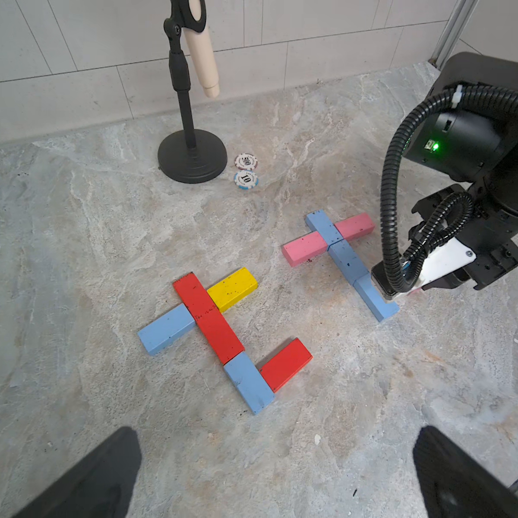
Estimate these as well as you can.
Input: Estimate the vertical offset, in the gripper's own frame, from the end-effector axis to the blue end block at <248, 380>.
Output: down by 6.2 inches
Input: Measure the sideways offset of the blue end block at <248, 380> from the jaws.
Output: left by 1.3 inches
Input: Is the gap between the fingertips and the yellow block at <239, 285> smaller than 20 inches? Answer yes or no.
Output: yes
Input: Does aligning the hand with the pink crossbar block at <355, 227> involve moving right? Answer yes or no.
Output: yes
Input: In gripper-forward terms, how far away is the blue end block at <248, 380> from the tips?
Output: 6.8 inches
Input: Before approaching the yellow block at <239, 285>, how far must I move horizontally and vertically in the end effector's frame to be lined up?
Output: left by 2.0 inches and down by 3.8 inches
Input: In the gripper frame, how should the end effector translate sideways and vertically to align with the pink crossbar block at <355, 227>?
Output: right by 4.6 inches and down by 2.3 inches
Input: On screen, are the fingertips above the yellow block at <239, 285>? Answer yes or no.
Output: no
